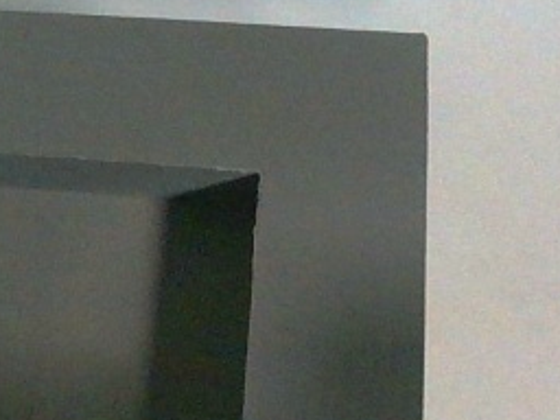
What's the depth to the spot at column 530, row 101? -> about 0.199m
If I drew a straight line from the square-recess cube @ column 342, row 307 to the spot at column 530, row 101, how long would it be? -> about 0.115m
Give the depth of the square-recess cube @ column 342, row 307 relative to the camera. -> about 0.101m
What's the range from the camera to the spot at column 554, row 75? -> about 0.201m
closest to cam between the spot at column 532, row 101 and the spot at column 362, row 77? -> the spot at column 362, row 77
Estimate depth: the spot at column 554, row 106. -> about 0.199m
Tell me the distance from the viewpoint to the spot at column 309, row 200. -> about 0.104m
